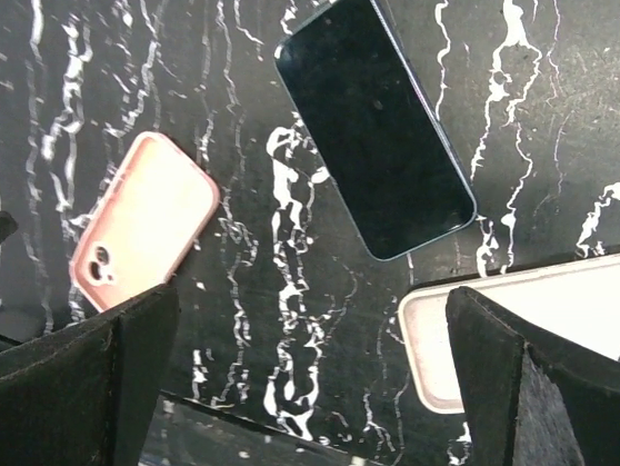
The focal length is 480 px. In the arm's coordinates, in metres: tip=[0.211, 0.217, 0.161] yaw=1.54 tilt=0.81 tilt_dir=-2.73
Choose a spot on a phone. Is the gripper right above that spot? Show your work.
Phone: pixel (356, 92)
Where the gripper would land: (422, 232)
Offset right in the picture ≈ -0.041 m
Offset up in the picture ≈ 0.081 m
Picture right, in the arm's axes = (cos(yaw), sin(yaw)) = (cos(1.54), sin(1.54)) = (0.031, 1.000)
Picture up, in the arm's axes = (-sin(yaw), cos(yaw)) = (-1.000, 0.031)
Move = offset right × picture right + offset up × picture up = -0.041 × (0.031, 1.000) + 0.081 × (-1.000, 0.031) = (-0.082, -0.038) m
Target = tip + move = (0.211, 0.217) + (-0.082, -0.038) = (0.129, 0.179) m
Distance to move = √((-0.082)² + (-0.038)²) = 0.090 m
Lined up (within 0.02 m)? 0.090 ≥ 0.02, so no
